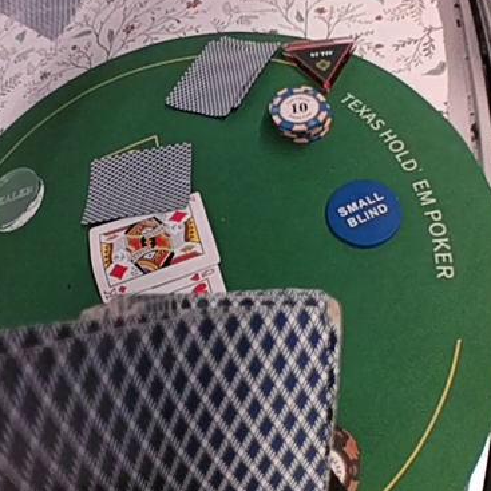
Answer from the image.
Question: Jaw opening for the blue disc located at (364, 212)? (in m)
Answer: Approx. 0.048 m

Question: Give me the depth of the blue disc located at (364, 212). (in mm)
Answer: Approx. 278 mm

